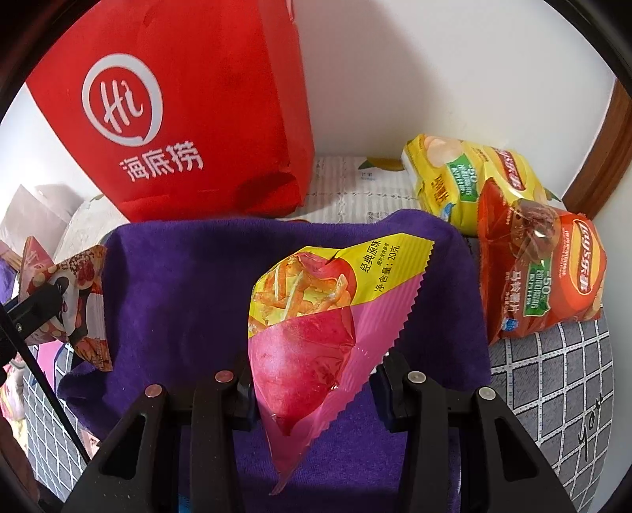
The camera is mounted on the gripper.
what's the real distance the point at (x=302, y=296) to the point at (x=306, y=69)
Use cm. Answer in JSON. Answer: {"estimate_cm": 22.9}
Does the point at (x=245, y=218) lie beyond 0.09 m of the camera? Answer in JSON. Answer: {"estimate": true}
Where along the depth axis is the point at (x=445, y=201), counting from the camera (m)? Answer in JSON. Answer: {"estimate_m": 0.169}
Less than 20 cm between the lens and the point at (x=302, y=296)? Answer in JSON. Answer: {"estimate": true}
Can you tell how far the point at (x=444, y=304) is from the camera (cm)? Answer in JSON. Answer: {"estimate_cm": 14.1}
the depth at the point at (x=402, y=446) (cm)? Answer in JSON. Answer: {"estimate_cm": 11.9}
